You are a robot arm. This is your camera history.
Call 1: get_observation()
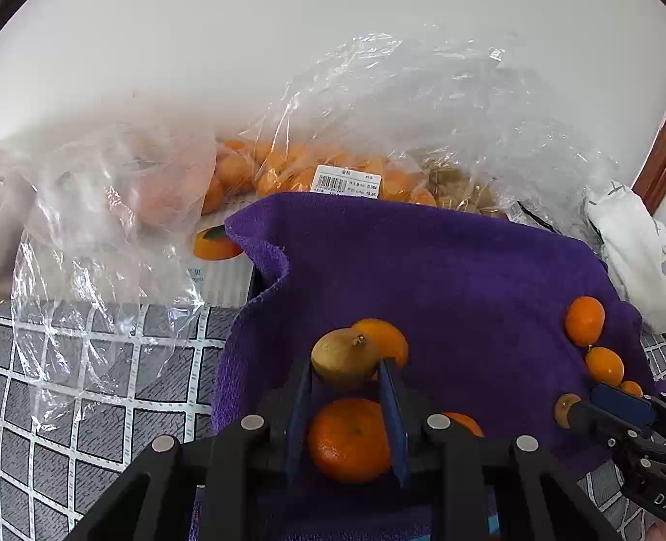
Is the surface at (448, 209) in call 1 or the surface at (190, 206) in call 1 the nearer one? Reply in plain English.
Closer: the surface at (190, 206) in call 1

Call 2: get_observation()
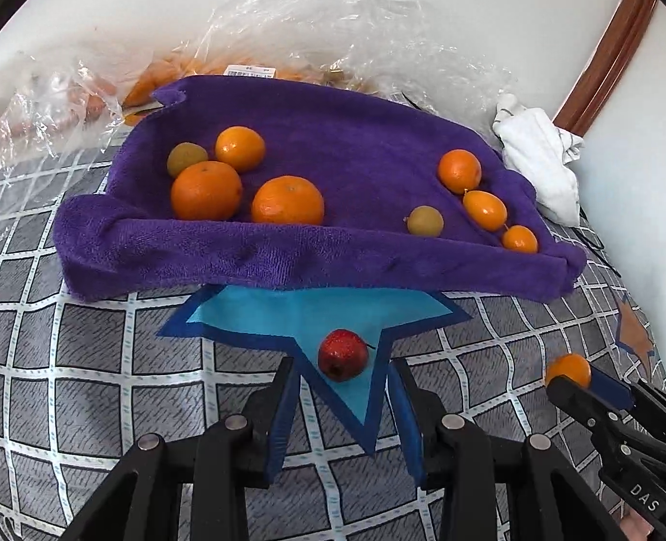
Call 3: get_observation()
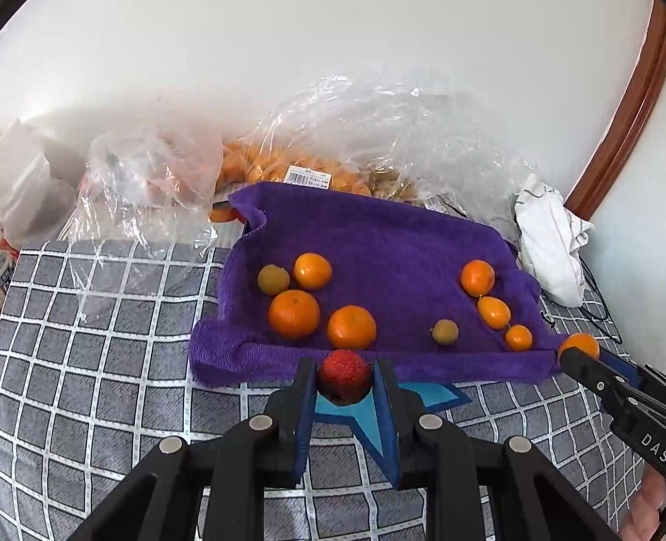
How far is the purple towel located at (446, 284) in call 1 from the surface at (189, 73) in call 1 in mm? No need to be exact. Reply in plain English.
approx 328 mm

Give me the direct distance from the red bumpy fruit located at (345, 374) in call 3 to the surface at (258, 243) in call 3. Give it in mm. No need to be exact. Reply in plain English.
It's about 189 mm.

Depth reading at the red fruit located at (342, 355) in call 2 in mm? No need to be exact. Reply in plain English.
Looks like 125 mm.

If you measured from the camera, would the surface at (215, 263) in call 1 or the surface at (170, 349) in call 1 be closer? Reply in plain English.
Pretty sure it's the surface at (170, 349) in call 1.

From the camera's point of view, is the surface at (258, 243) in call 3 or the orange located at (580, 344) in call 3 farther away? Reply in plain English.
The farther one is the surface at (258, 243) in call 3.

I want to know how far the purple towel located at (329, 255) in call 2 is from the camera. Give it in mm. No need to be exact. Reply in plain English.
It's about 142 mm away.

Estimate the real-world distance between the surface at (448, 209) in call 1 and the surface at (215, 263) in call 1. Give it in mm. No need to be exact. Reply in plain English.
Around 185 mm.

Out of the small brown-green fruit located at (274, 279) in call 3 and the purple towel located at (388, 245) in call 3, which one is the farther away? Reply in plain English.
The farther one is the purple towel.

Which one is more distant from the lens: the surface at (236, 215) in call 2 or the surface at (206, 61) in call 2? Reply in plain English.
I'd go with the surface at (206, 61) in call 2.

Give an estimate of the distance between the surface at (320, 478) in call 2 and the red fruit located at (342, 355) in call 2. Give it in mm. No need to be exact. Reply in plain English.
The distance is about 55 mm.

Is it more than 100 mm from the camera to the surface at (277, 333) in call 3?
yep

